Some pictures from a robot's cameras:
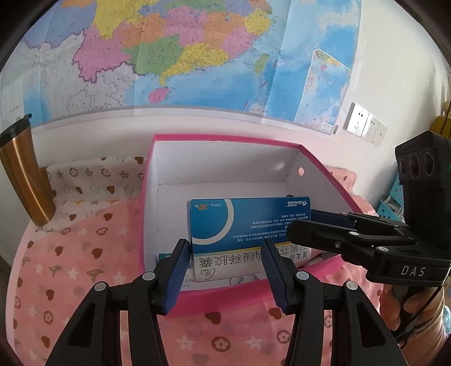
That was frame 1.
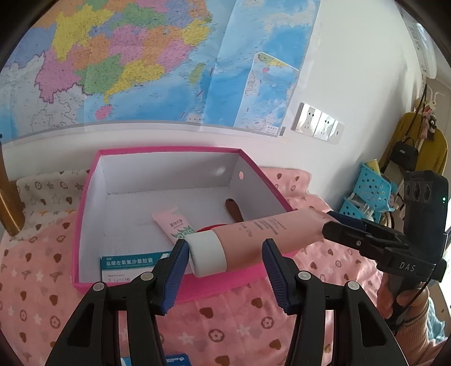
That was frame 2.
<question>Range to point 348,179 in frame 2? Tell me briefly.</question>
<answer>The depth of point 348,179 in frame 2 is 71.8 cm.</answer>
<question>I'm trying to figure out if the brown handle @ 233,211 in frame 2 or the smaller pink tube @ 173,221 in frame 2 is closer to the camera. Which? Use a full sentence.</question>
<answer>The brown handle @ 233,211 in frame 2 and the smaller pink tube @ 173,221 in frame 2 differ in depth, and the closer of them is the smaller pink tube.</answer>
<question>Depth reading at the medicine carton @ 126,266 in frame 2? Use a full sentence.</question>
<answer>Along the camera's viewing axis, the medicine carton @ 126,266 in frame 2 is 19.8 cm out.</answer>
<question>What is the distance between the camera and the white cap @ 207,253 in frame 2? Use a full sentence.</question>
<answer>The distance between the lens and the white cap @ 207,253 in frame 2 is 11.6 cm.</answer>
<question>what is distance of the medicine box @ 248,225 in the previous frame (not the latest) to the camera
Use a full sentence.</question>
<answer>The medicine box @ 248,225 in the previous frame (not the latest) appears at a camera distance of 12.2 cm.</answer>
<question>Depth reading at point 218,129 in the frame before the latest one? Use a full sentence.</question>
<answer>Measured from the camera, point 218,129 in the frame before the latest one is 30.9 cm away.</answer>
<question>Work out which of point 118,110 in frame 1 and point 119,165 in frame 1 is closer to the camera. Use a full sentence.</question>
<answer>Point 118,110 in frame 1 and point 119,165 in frame 1 differ in depth, and the closer of them is point 118,110 in frame 1.</answer>
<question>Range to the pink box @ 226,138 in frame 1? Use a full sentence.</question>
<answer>From the lens, the pink box @ 226,138 in frame 1 is about 28.5 cm away.</answer>
